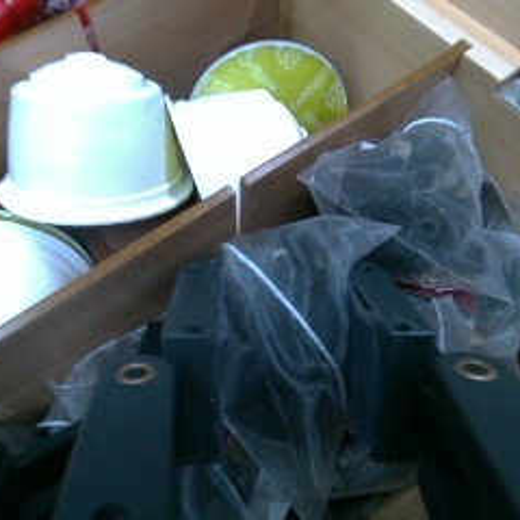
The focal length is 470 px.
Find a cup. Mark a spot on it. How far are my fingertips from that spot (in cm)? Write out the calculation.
Where the fingertips would meet: at (272, 287), depth ≈ 11.2 cm
Cup: at (94, 176), depth ≈ 11.3 cm
Ahead = object depth - fingertip depth = 11.3 - 11.2 = 0.1 cm
Right of the fingertips ≈ -4.3 cm
Down from the fingertips ≈ -2.6 cm
Distance = √(ahead² + right² + down²) = √(0.1² + (-4.3)² + (-2.6)²) = 5.0 cm
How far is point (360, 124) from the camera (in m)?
0.107
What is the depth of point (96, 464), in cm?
5.0
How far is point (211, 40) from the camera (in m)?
0.154
